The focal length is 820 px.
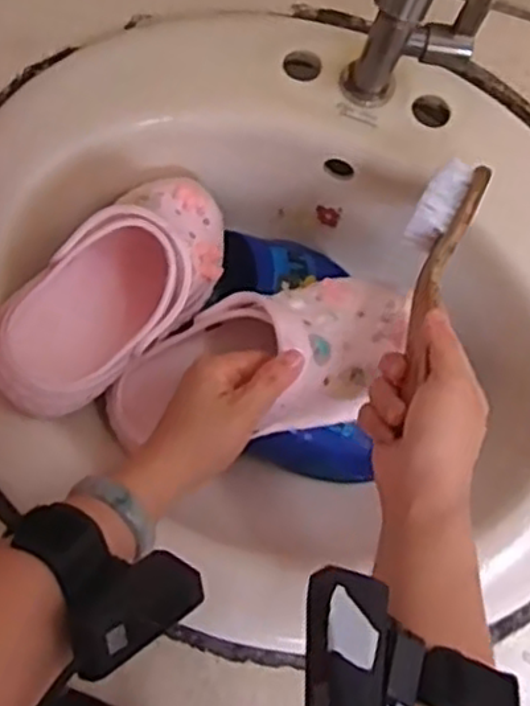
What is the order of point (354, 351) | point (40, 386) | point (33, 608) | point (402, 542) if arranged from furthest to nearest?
point (354, 351)
point (40, 386)
point (402, 542)
point (33, 608)

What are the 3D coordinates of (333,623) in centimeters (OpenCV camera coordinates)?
(2.9, 11.7, 37.8)

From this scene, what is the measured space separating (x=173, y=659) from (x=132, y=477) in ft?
0.40

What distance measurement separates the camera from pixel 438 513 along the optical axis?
1.460 ft

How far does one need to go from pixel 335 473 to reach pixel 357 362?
10.0 cm

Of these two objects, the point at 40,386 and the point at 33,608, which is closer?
the point at 33,608

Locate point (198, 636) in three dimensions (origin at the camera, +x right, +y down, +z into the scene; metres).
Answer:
(-0.042, 0.171, 0.516)

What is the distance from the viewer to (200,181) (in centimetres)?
62.5

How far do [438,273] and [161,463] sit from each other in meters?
0.21

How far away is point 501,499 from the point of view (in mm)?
571

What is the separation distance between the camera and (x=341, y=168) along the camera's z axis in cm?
63.0

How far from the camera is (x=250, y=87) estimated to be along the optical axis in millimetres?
606

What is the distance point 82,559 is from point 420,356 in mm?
226

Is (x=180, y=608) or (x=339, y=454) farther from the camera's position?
(x=339, y=454)

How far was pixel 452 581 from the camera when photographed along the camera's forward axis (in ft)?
1.40

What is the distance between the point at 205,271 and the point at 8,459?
0.19m

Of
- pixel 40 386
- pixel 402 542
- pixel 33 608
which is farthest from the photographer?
pixel 40 386

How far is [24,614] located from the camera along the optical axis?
39.2 cm

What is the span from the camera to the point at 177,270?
54.5 centimetres

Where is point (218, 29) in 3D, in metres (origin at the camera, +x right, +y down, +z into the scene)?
(-0.036, -0.256, 0.626)

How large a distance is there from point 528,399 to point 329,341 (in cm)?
14.1

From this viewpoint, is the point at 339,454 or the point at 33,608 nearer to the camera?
the point at 33,608

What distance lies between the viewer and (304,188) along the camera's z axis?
2.129 feet
